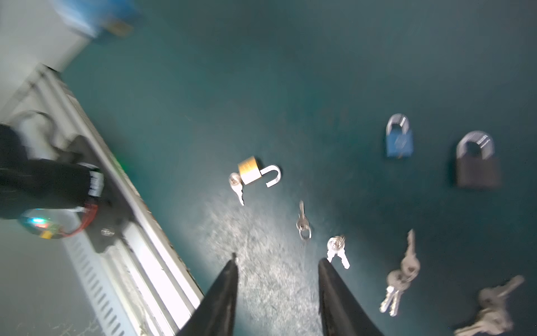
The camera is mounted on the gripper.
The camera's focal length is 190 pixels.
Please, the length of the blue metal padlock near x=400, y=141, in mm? 53 mm
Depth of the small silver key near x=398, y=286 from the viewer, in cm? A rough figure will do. 19 cm
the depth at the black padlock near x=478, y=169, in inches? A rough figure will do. 7 in
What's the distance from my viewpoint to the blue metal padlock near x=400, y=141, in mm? 210 mm
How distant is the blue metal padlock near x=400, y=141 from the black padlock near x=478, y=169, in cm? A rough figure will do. 7 cm
